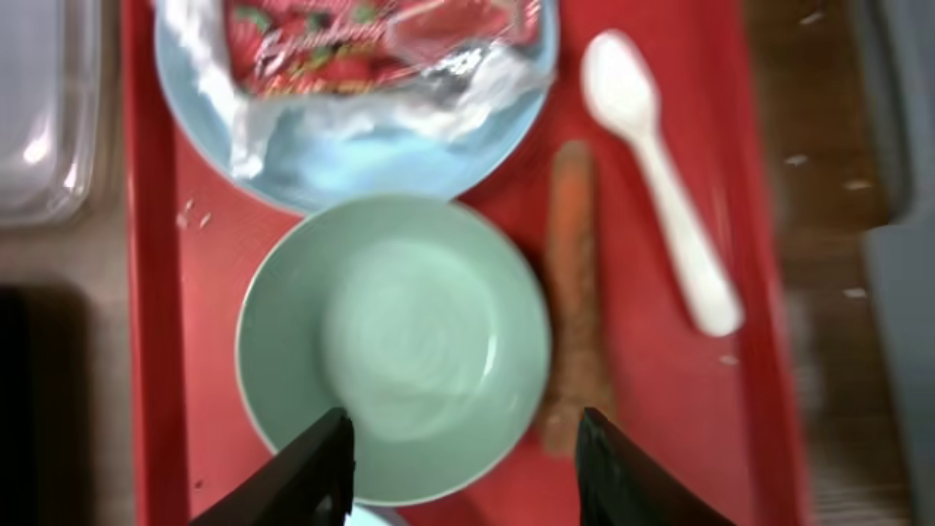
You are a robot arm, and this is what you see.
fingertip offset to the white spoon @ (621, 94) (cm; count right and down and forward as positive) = 7.8, -4.5, 18.0
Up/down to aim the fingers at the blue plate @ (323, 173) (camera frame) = up
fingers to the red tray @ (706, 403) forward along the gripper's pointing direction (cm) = 10.9
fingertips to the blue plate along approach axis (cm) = 15.5
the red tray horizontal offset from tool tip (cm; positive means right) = 11.9
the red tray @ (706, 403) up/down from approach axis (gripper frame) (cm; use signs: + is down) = 9.3
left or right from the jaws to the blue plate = left
